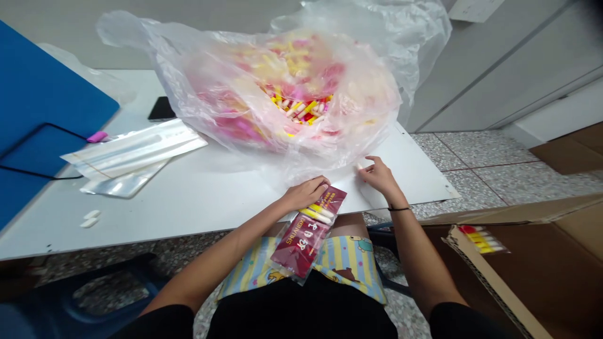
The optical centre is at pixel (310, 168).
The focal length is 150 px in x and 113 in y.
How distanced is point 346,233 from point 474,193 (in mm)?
1602

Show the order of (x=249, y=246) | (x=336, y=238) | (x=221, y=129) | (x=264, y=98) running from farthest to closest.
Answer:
(x=336, y=238), (x=264, y=98), (x=221, y=129), (x=249, y=246)

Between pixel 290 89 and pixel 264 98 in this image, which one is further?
pixel 290 89

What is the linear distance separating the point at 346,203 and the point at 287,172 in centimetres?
17.3

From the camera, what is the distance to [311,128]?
32.8 cm

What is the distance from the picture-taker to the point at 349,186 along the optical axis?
0.39m

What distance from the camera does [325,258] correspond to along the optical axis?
1.200ft

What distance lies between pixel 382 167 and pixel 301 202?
0.671 ft

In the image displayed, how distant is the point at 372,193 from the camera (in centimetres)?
38.1

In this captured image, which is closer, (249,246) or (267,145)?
(249,246)

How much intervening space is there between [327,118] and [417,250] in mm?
388

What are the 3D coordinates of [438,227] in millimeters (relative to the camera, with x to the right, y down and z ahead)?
(313, 191, 362)

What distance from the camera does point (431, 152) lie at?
148.0cm

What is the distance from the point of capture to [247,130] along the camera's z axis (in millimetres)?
348

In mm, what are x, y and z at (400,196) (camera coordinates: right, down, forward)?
(173, 72, 285)

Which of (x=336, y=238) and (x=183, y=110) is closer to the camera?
(x=183, y=110)

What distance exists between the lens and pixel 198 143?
1.349ft

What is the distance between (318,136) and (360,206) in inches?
9.56

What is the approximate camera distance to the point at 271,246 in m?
0.36

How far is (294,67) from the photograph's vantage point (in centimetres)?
44.6

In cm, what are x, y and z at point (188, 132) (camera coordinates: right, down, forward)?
(-33.4, -13.2, 40.4)

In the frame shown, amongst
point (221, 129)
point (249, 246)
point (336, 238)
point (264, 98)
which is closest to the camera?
point (249, 246)

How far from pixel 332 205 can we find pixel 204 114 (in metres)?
0.35
